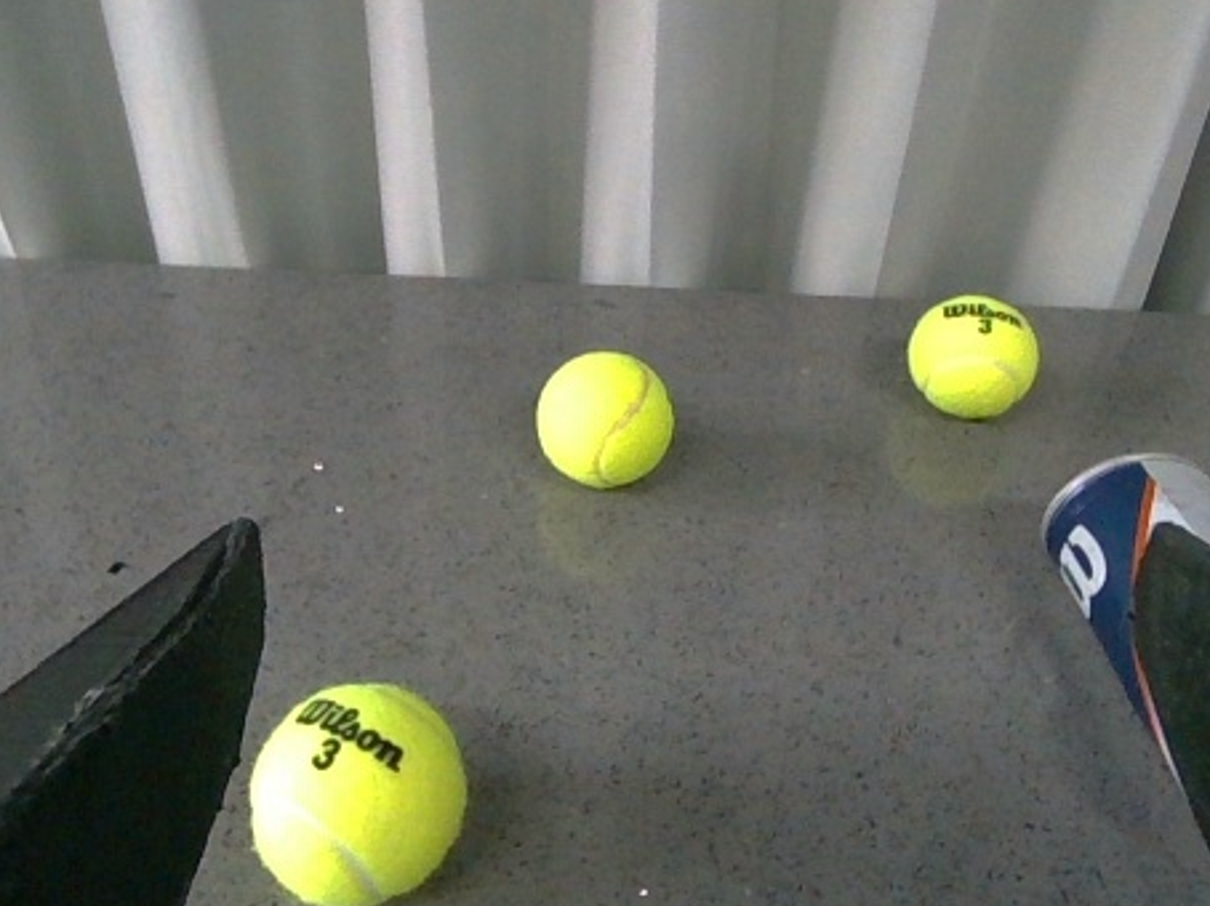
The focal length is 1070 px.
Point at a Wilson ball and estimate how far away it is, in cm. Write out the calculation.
Pixel: (358, 792)
Edges: (249, 798), (467, 798)
Span in pixels = 467 − 249 = 218 px
True span ≈ 6.7 cm
Distance = focal length × true span ÷ span in pixels = 1070 × 6.7 ÷ 218 = 32.9 cm
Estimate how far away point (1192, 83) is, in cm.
63.5
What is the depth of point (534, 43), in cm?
64.9
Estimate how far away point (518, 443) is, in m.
0.564
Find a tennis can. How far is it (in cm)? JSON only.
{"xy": [1107, 547], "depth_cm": 39.0}
